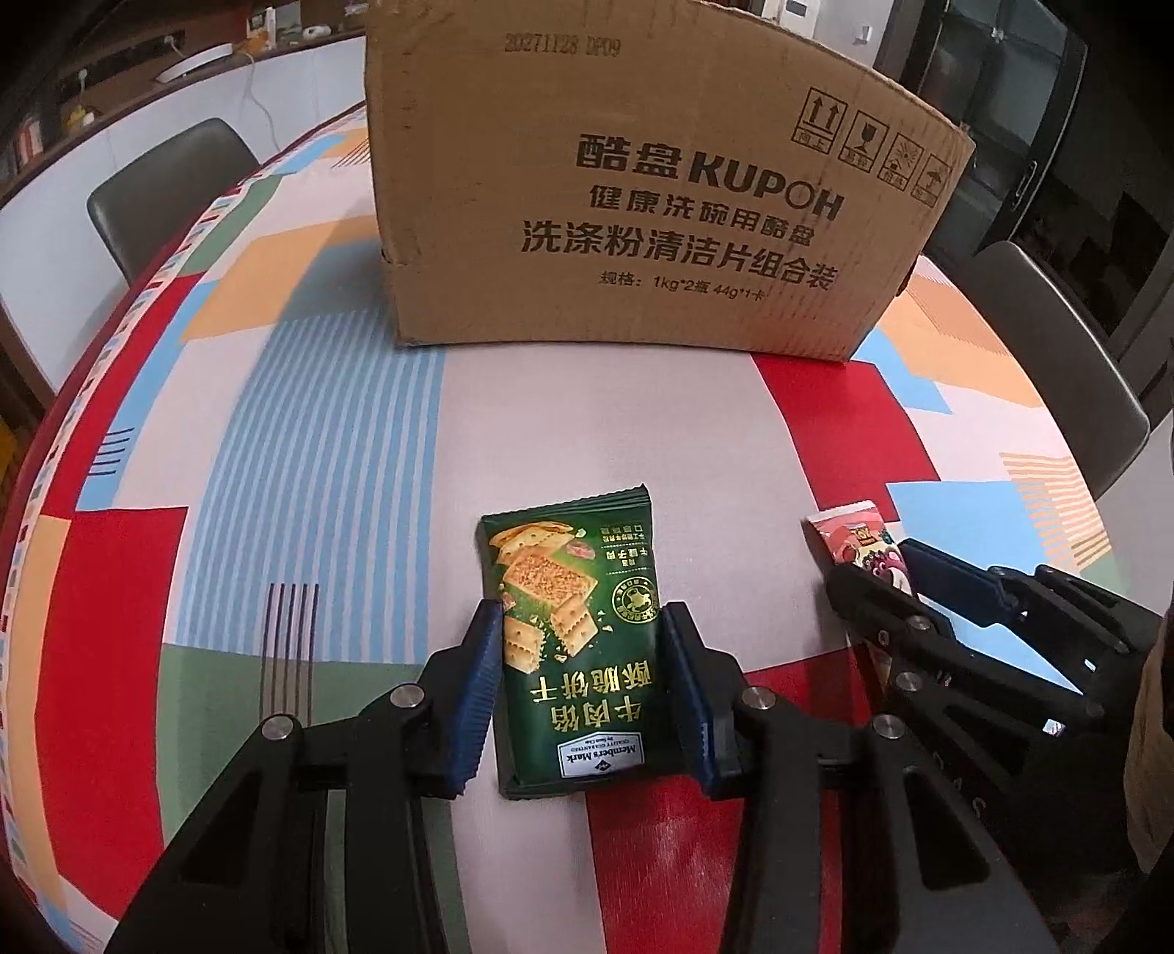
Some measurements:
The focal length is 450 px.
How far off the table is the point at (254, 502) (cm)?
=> 0.0 centimetres.
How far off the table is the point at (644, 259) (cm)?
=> 4.7 centimetres.
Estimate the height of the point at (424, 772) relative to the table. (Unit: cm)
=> 4.7 centimetres.
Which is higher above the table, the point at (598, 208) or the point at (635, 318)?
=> The point at (598, 208).
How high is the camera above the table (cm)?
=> 12.8 centimetres.
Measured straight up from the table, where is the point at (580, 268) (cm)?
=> 4.1 centimetres.
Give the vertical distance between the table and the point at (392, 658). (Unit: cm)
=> 0.0 centimetres.
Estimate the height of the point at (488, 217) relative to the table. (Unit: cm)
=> 6.2 centimetres.
